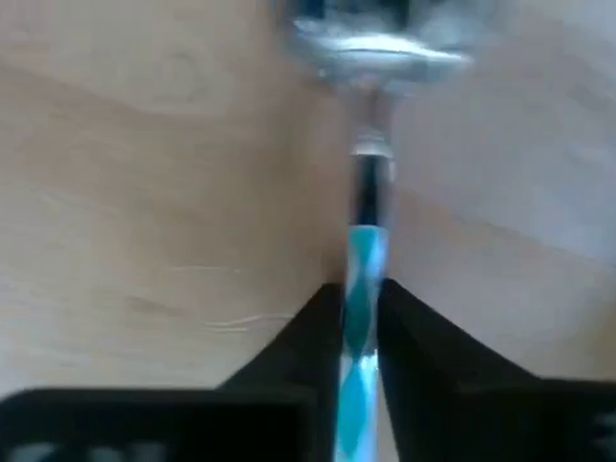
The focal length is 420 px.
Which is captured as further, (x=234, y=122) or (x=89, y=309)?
(x=89, y=309)

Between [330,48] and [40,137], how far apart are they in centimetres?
7.1

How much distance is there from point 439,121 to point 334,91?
2.3cm

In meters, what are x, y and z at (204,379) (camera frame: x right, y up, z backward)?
(-0.029, -0.042, -0.118)

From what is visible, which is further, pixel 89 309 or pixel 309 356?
pixel 89 309

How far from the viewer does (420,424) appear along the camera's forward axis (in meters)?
0.075

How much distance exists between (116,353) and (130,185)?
0.051 metres

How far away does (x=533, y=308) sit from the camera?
0.335ft

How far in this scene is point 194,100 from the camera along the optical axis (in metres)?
0.092

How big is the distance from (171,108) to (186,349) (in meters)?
0.064

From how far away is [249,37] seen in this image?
87 millimetres

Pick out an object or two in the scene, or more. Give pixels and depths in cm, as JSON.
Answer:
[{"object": "spoon", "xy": [371, 46], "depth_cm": 8.2}]

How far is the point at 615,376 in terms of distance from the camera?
0.350 ft

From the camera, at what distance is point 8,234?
0.354ft

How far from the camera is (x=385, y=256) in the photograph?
10.0 centimetres

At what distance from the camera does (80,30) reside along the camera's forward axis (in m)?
0.089

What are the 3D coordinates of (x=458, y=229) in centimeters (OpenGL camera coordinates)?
(3.5, 0.0, -9.7)
